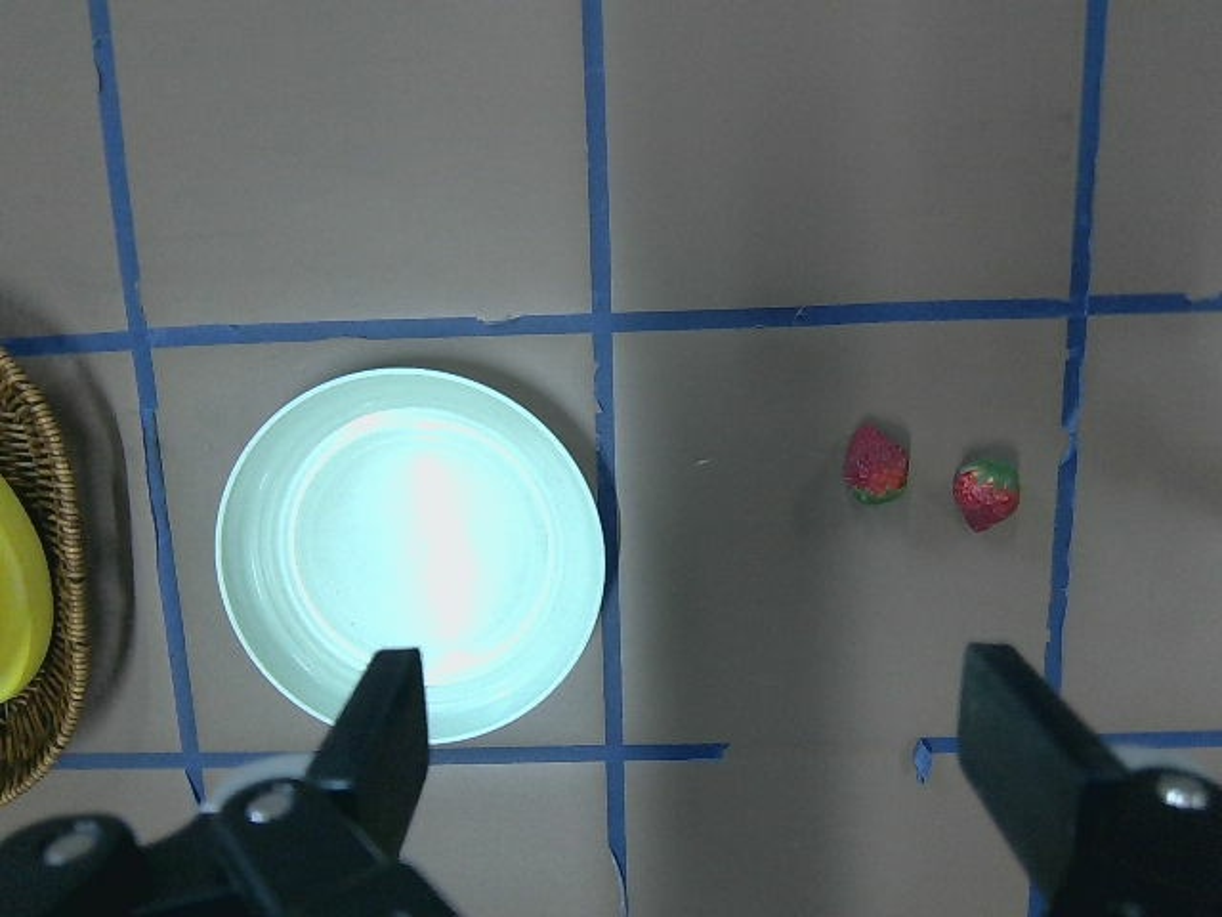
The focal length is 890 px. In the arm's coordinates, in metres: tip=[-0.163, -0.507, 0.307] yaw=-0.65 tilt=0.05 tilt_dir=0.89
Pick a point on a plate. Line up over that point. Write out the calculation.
Plate: at (405, 507)
Going straight down, the gripper lands at: (662, 438)
Gap right in the image ≈ -0.133 m
Gap up in the image ≈ -0.033 m
Image right, in the arm's axes = (cos(yaw), sin(yaw)) = (cos(-0.65), sin(-0.65)) = (0.796, -0.605)
Image up, in the arm's axes = (-sin(yaw), cos(yaw)) = (0.605, 0.796)
Move = gap right × image right + gap up × image up = -0.133 × (0.796, -0.605) + (-0.033) × (0.605, 0.796) = (-0.126, 0.054) m
New position = tip + move = (-0.163, -0.507) + (-0.126, 0.054) = (-0.289, -0.453) m
Length of the move = √((-0.126)² + 0.054²) = 0.137 m
Already lined up (within 0.02 m)? 0.137 ≥ 0.02, so no
